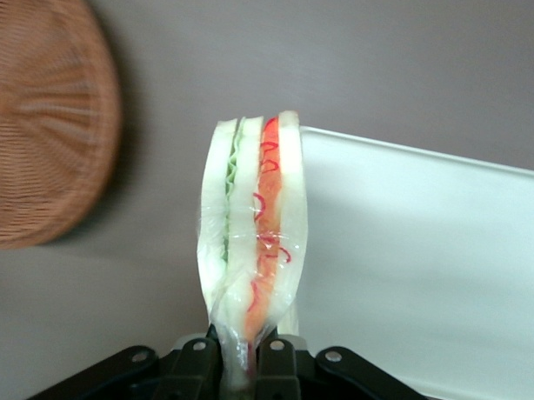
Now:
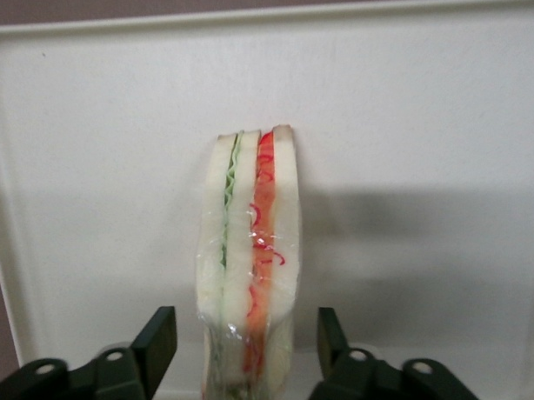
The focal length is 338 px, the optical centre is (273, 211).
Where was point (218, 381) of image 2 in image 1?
moved
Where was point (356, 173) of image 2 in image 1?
[492, 255]
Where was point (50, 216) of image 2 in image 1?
hidden
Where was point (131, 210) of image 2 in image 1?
[345, 245]
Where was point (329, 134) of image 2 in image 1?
[484, 230]
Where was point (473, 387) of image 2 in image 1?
[523, 397]
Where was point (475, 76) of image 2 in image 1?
out of view
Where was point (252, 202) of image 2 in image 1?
moved
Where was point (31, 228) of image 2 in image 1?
hidden
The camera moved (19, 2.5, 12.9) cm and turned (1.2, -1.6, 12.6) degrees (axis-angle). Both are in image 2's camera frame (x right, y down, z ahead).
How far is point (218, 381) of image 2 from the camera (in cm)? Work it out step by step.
Same point in image 1: it moved, so can't triangulate
Depth by eye ≈ 14.1 cm
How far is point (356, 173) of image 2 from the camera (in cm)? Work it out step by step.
Same point in image 1: (492, 255)
Lens distortion: small
Corrected for the turn = (492, 255) rotated by (-1.2, 1.6, -12.6) degrees = (511, 212)
Shift in x = 511 − 356 = 155 px
Pixels from centre = 511 − 273 = 238 px
Depth = (focal length × move right − pixels from centre × move ahead) / shift = (338 × 19 − 238 × 12.9) / 155 = (6422 − 3070.2) / 155 = 3351.8 / 155 = 21.6 cm
